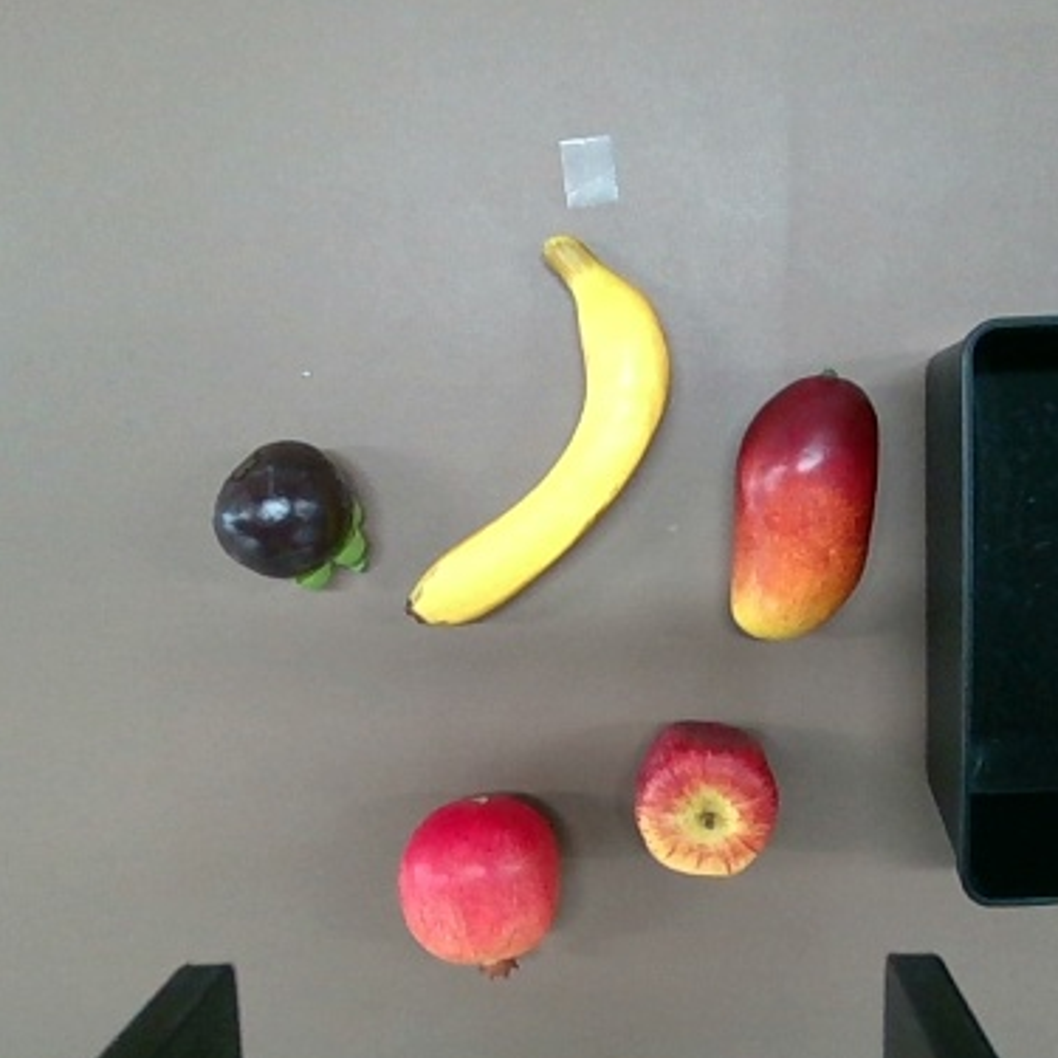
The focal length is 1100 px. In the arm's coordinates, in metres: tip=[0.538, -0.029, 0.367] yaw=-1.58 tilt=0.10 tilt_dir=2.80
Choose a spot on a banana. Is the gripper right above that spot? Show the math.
Banana: at (526, 543)
Going straight down, the gripper lands at: (641, 561)
Offset right in the image ≈ -0.051 m
Offset up in the image ≈ 0.016 m
Image right, in the arm's axes = (cos(yaw), sin(yaw)) = (cos(-1.58), sin(-1.58)) = (-0.009, -1.000)
Image up, in the arm's axes = (-sin(yaw), cos(yaw)) = (1.000, -0.009)
Move = offset right × image right + offset up × image up = -0.051 × (-0.009, -1.000) + 0.016 × (1.000, -0.009) = (0.016, 0.051) m
Goal = tip + move = (0.538, -0.029) + (0.016, 0.051) = (0.554, 0.022) m
Distance to move = √(0.016² + 0.051²) = 0.053 m
Lined up (within 0.02 m)? 0.053 ≥ 0.02, so no
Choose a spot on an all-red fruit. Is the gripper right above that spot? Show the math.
All-red fruit: at (706, 797)
Going straight down, the gripper lands at: (641, 561)
Offset right in the image ≈ 0.029 m
Offset up in the image ≈ -0.096 m
Image right, in the arm's axes = (cos(yaw), sin(yaw)) = (cos(-1.58), sin(-1.58)) = (-0.009, -1.000)
Image up, in the arm's axes = (-sin(yaw), cos(yaw)) = (1.000, -0.009)
Move = offset right × image right + offset up × image up = 0.029 × (-0.009, -1.000) + (-0.096) × (1.000, -0.009) = (-0.096, -0.028) m
Goal = tip + move = (0.538, -0.029) + (-0.096, -0.028) = (0.442, -0.057) m
Distance to move = √((-0.096)² + (-0.028)²) = 0.100 m
Lined up (within 0.02 m)? 0.100 ≥ 0.02, so no
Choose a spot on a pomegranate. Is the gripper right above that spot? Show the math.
Pomegranate: at (481, 861)
Going straight down, the gripper lands at: (641, 561)
Offset right in the image ≈ -0.074 m
Offset up in the image ≈ -0.126 m
Image right, in the arm's axes = (cos(yaw), sin(yaw)) = (cos(-1.58), sin(-1.58)) = (-0.009, -1.000)
Image up, in the arm's axes = (-sin(yaw), cos(yaw)) = (1.000, -0.009)
Move = offset right × image right + offset up × image up = -0.074 × (-0.009, -1.000) + (-0.126) × (1.000, -0.009) = (-0.125, 0.075) m
Goal = tip + move = (0.538, -0.029) + (-0.125, 0.075) = (0.413, 0.046) m
Distance to move = √((-0.125)² + 0.075²) = 0.146 m
Lined up (within 0.02 m)? 0.146 ≥ 0.02, so no
